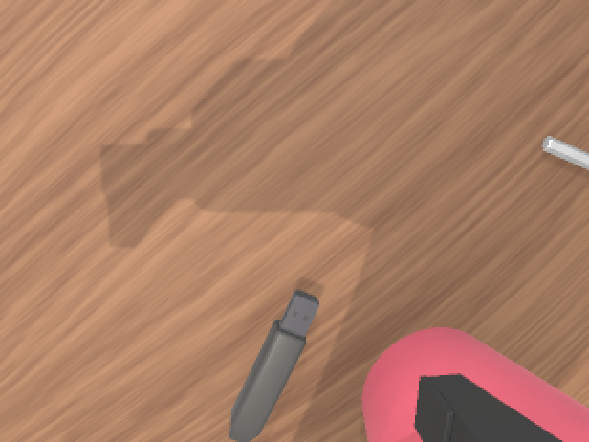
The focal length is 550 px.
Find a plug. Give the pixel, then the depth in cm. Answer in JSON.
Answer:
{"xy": [272, 368], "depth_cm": 16.2}

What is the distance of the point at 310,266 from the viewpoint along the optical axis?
0.171 meters

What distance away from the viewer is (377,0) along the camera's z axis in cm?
15.9

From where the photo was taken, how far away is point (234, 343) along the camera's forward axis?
0.173 m

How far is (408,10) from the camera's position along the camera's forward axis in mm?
160

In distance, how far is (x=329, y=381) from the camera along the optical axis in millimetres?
178

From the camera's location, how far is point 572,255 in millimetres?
179

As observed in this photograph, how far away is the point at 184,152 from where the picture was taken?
0.161 metres

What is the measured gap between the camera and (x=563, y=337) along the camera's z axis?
18.4 centimetres
